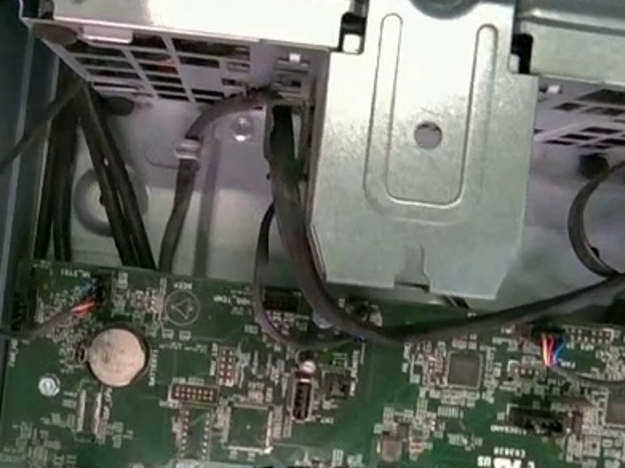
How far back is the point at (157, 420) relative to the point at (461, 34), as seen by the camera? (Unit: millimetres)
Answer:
74
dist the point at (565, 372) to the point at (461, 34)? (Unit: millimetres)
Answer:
128
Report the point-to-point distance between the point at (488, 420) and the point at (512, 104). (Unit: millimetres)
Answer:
130
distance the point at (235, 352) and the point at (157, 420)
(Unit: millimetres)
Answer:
37
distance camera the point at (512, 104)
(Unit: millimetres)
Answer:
150
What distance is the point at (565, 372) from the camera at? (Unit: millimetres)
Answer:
221
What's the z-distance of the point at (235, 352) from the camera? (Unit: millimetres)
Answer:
225
